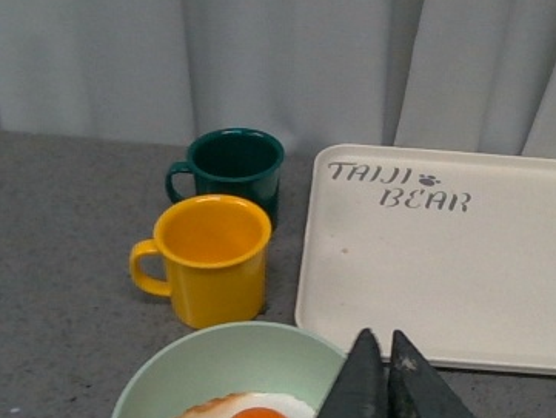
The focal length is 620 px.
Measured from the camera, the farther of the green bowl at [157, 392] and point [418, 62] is point [418, 62].
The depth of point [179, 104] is 61.1 cm.
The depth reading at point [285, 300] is 45.0 cm.
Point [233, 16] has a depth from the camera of 56.4 cm.
